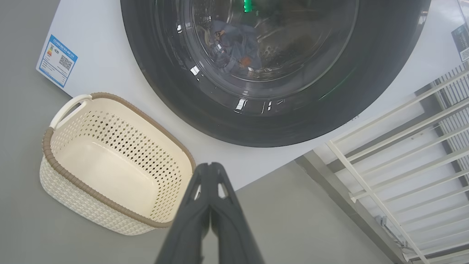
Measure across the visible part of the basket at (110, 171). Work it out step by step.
Real size ≈ 23.6 cm
Edges: (84, 217), (145, 114)
Size in the image = √((145 - 84)² + (217 - 114)²) = 120 px
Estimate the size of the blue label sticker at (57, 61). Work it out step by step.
Real size ≈ 7.3 cm
Edges: (43, 54), (72, 68)
Size in the image = √((72 - 43)² + (68 - 54)²) = 32 px
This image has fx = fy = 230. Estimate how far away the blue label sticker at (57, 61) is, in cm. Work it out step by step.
Distance from the camera = focal length · real size / size in the image = 230 · 7.3 / 32 = 52.5 cm
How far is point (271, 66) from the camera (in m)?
0.500
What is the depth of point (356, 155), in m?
1.433
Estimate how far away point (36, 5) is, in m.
0.630
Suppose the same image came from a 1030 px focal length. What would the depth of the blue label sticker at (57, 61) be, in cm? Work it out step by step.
Distance from the camera = focal length · real size / size in the image = 1030 · 7.3 / 32 = 235.0 cm
